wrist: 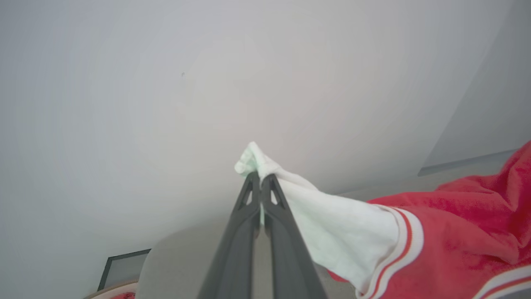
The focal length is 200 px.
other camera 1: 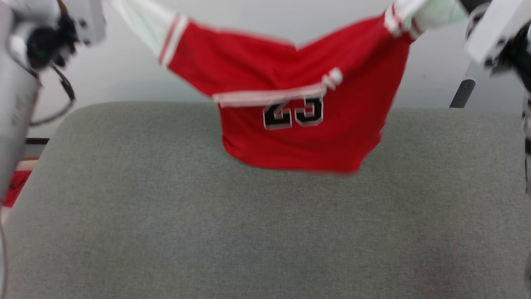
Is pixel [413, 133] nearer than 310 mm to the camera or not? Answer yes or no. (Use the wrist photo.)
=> No
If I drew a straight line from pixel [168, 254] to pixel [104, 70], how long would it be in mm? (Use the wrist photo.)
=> 417 mm
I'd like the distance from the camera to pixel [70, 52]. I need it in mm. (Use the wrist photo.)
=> 343 mm
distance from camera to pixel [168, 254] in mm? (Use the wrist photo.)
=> 477 mm
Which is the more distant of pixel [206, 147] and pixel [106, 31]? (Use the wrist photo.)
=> Pixel [206, 147]
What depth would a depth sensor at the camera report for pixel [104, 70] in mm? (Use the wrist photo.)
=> 373 mm
